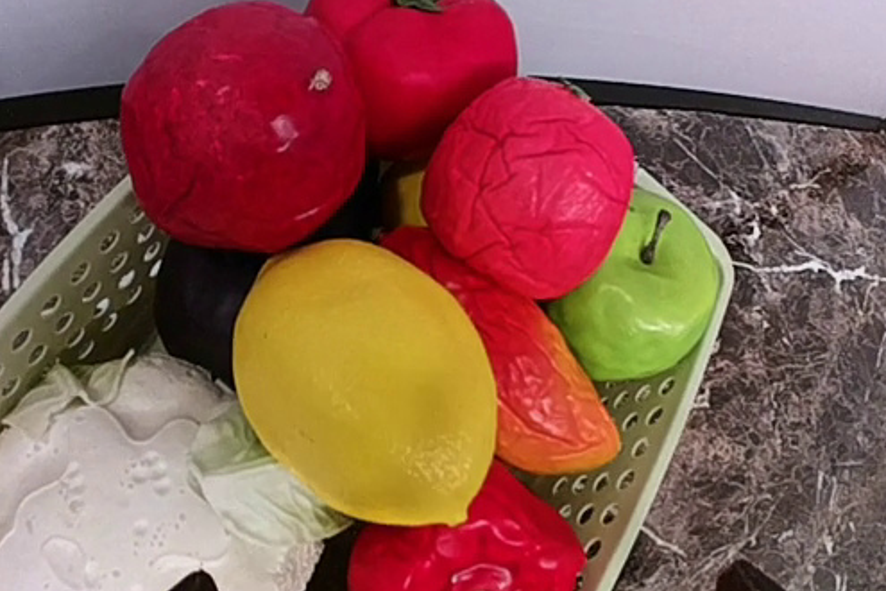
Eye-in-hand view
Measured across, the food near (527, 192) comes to 6 centimeters.
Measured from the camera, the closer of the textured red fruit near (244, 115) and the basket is the textured red fruit.
